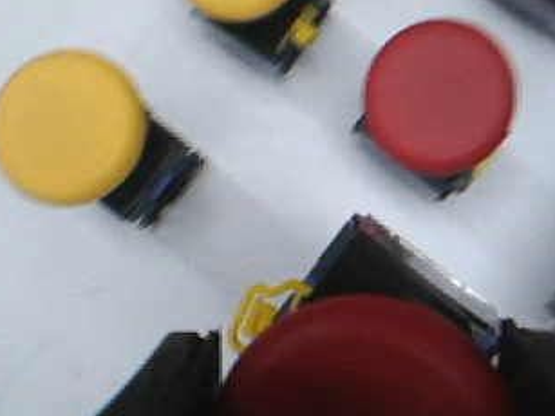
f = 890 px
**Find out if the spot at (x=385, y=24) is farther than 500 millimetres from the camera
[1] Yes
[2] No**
2

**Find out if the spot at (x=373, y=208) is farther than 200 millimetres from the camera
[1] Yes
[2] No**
1

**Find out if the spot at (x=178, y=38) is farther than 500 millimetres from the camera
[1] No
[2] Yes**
1

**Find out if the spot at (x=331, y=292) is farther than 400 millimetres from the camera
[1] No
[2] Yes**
1

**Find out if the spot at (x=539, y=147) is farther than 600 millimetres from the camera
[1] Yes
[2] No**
2

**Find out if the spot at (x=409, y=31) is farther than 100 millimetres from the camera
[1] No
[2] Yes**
2

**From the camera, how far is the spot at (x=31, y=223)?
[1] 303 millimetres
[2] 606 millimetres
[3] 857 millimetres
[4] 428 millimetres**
1

